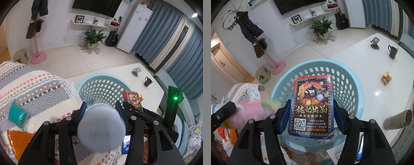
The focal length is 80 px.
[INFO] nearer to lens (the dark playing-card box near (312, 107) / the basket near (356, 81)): the dark playing-card box
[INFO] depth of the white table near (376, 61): 0.434 metres
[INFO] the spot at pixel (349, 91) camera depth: 0.209 metres
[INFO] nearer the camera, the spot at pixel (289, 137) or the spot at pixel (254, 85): the spot at pixel (289, 137)
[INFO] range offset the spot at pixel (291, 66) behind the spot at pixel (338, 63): 1.169 metres
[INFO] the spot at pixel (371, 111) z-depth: 0.293 metres
